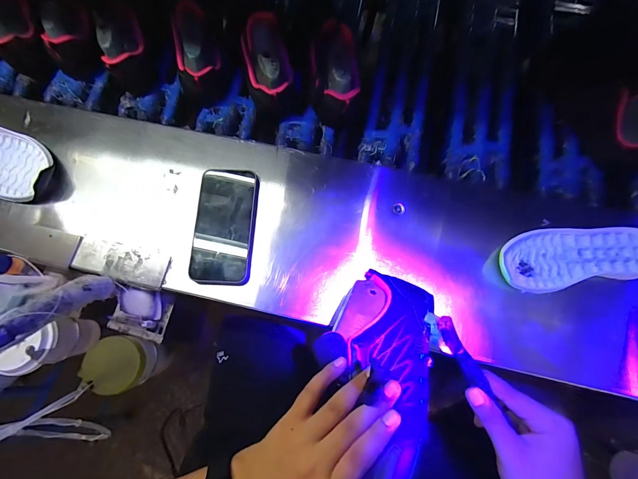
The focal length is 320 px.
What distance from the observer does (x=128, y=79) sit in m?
0.557

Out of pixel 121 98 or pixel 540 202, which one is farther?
pixel 121 98

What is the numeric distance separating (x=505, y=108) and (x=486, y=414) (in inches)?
19.10

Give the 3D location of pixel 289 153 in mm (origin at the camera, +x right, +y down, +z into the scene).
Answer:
(-45, -130, 489)

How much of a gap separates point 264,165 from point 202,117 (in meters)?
0.166

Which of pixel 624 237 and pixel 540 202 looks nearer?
pixel 624 237

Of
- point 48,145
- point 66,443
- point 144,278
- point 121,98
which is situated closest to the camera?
point 144,278

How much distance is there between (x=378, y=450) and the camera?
0.260m

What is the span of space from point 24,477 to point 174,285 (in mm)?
1114

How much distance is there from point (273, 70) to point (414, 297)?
0.367 m

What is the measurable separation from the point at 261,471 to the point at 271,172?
1.202 ft

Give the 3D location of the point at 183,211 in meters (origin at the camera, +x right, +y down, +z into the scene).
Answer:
(-0.193, -0.040, 0.455)

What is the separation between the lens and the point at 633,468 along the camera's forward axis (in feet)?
1.550

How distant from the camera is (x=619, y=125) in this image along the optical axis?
1.559 feet

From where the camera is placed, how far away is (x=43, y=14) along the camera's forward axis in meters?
0.490

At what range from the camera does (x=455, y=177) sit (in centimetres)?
51.8

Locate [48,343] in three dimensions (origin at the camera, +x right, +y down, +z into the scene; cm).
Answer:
(-37.5, 14.4, 44.1)

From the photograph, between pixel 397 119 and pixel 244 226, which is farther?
pixel 397 119

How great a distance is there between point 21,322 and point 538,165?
0.713 meters

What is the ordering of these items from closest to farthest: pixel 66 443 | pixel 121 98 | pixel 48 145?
1. pixel 48 145
2. pixel 121 98
3. pixel 66 443

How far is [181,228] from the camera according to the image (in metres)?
0.450

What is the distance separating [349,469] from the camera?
0.259m

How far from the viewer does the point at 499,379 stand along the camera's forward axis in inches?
13.20
